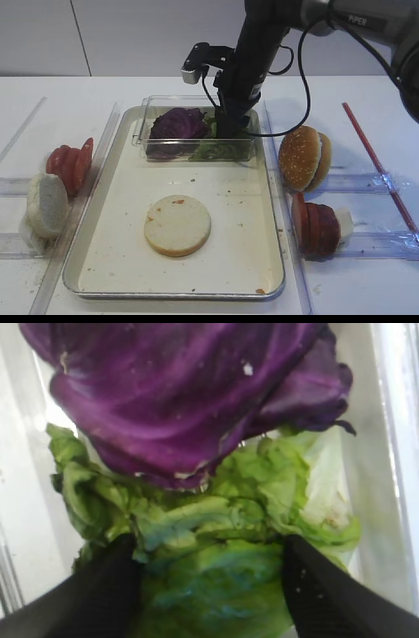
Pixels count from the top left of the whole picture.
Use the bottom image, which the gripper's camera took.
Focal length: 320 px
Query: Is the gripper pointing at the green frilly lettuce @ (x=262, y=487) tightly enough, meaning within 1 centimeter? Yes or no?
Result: no
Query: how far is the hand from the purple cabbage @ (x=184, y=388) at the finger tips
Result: 6.2 centimeters
